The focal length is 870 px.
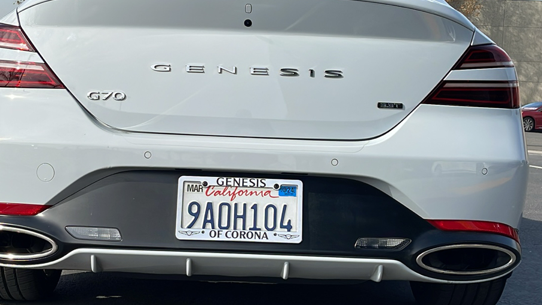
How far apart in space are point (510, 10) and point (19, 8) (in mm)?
53897

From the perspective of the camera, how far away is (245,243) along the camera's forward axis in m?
2.99

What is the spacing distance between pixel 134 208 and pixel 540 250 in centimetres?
376

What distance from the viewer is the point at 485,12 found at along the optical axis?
53.8 metres

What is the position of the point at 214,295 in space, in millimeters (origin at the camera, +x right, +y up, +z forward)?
(-272, -689, 4207)

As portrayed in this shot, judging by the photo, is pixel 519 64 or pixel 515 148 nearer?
pixel 515 148

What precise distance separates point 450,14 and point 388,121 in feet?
1.64

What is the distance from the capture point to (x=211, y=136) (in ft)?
9.89

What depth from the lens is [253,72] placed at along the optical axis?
303 cm

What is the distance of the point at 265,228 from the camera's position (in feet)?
9.84

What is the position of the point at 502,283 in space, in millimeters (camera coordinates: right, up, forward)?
(991, -562, 3729)

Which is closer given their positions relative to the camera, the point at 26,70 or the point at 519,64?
the point at 26,70

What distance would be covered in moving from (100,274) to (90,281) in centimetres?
13

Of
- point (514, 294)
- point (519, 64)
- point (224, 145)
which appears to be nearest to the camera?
point (224, 145)

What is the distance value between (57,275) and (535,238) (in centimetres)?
379

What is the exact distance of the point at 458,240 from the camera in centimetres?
308

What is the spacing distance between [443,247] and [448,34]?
0.78 metres

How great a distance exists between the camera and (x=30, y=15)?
3127 mm

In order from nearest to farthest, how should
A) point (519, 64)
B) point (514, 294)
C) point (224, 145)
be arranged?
point (224, 145)
point (514, 294)
point (519, 64)

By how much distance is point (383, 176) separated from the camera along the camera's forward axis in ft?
9.88

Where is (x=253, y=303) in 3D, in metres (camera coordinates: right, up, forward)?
(-0.08, -0.71, 4.11)

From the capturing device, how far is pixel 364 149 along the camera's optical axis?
9.89 feet

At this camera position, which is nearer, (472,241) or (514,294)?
(472,241)
